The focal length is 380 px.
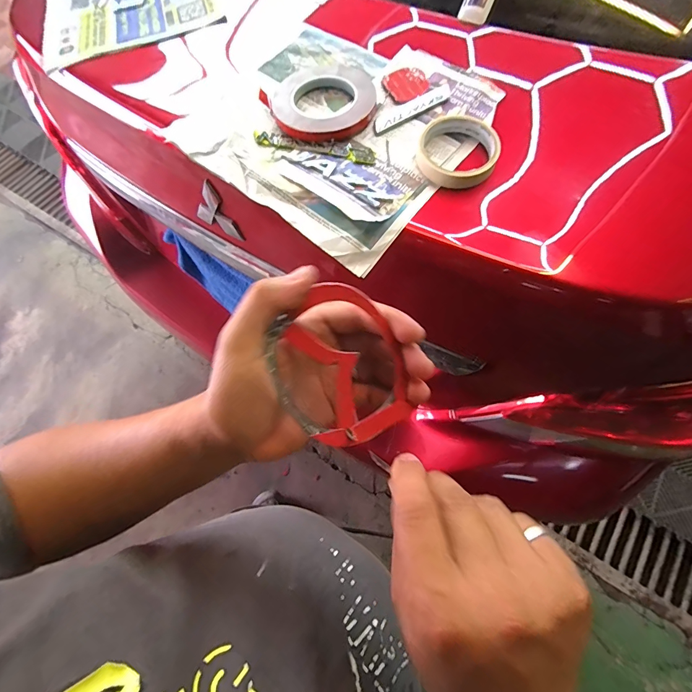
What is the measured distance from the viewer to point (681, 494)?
1.332m

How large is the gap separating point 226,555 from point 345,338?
0.198 metres

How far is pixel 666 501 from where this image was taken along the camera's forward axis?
1.337 m

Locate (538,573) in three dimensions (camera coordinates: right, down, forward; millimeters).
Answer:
(92, 109, 184)

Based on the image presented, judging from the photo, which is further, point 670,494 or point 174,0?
point 670,494

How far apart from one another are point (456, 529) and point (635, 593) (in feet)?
4.958

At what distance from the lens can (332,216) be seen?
41.7 cm

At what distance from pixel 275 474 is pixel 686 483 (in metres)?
1.437

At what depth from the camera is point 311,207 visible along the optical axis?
0.424m

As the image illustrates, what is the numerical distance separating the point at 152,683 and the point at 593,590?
1484 millimetres

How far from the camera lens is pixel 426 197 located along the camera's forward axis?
42.2 cm

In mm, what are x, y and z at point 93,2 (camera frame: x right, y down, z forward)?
(-421, -573, 641)

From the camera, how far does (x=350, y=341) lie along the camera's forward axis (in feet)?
0.889

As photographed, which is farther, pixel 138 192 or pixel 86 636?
pixel 138 192

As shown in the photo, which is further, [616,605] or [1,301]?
[1,301]

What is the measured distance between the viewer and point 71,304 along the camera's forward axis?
176.7 cm

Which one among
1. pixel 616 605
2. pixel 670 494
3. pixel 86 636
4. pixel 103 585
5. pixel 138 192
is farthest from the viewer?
pixel 670 494

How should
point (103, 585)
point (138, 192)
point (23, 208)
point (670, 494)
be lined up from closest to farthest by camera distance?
1. point (103, 585)
2. point (138, 192)
3. point (670, 494)
4. point (23, 208)

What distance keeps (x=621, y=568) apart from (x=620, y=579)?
0.034m

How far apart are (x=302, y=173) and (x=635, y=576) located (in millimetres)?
1585

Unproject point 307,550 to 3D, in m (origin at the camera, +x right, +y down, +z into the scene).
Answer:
(-0.034, 0.179, 0.335)

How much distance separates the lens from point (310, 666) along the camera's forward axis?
0.240 meters

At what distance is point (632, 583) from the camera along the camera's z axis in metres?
1.229
